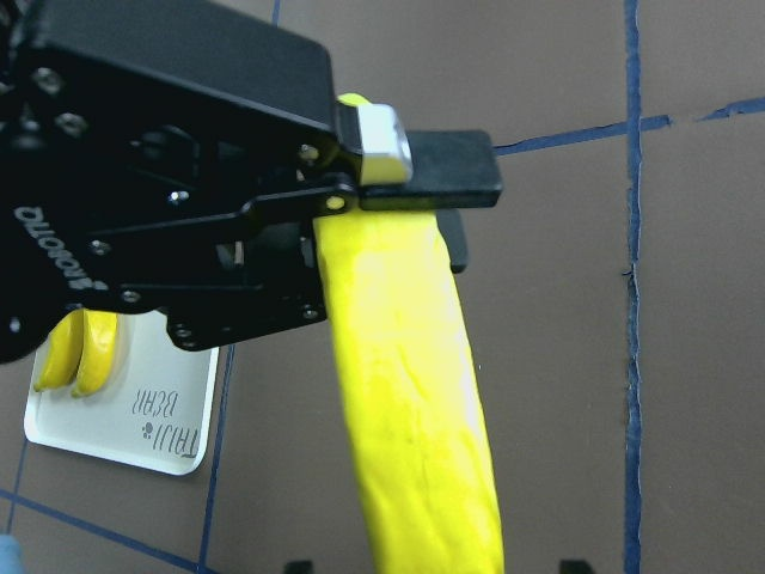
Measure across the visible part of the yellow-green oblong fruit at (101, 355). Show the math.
Physical span ≈ 3.8 cm
Edges: (81, 352), (113, 357)
Span in the image = √((113 − 81)² + (357 − 352)²) = 32 px
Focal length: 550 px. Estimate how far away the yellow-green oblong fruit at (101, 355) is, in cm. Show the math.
Depth = focal length × physical span / span in the image = 550 × 3.8 / 32 = 65.3 cm
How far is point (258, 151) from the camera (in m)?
0.139
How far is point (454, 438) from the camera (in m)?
0.143
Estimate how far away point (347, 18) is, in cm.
59.7
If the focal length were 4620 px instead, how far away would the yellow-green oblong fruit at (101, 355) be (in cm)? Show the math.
Depth = focal length × physical span / span in the image = 4620 × 3.8 / 32 = 548.6 cm
